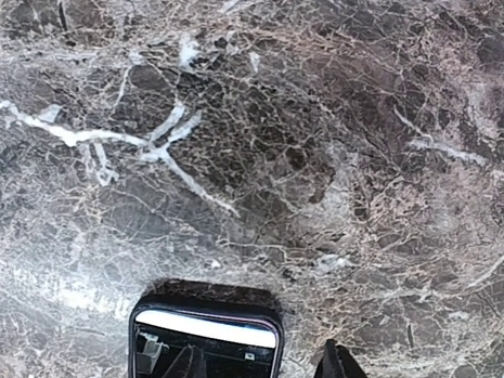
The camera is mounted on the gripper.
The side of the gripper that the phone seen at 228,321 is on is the left.
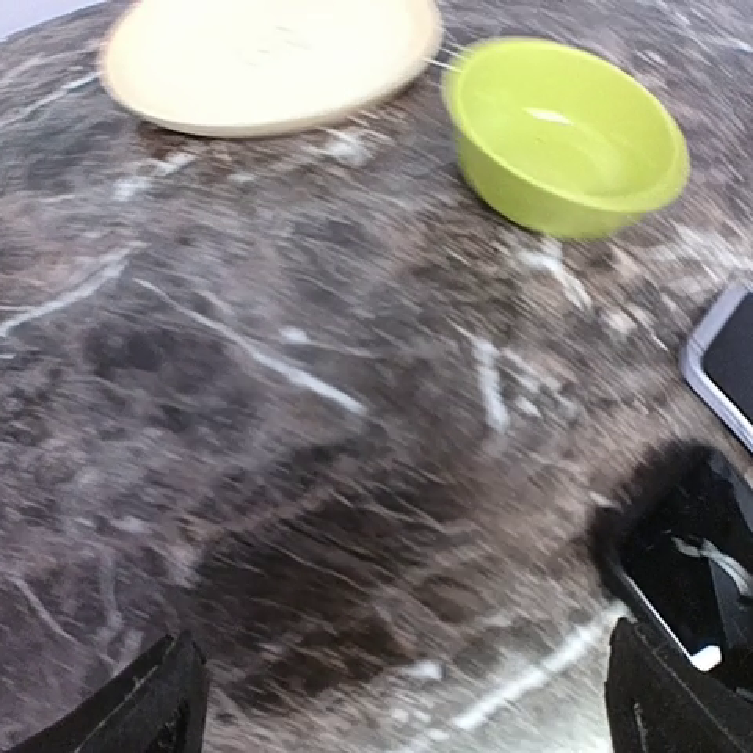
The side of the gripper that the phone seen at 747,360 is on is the right.
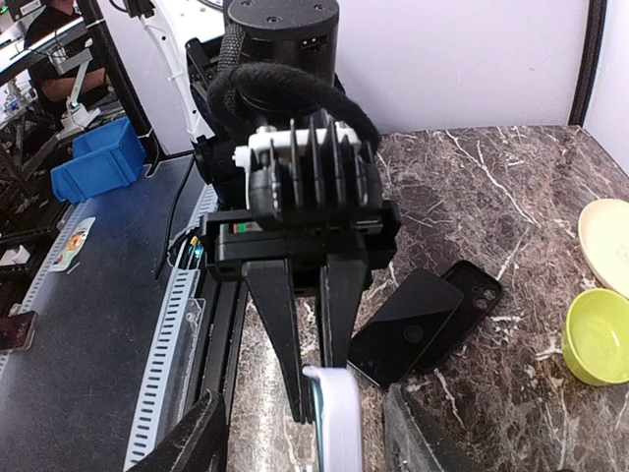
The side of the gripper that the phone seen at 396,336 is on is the right.
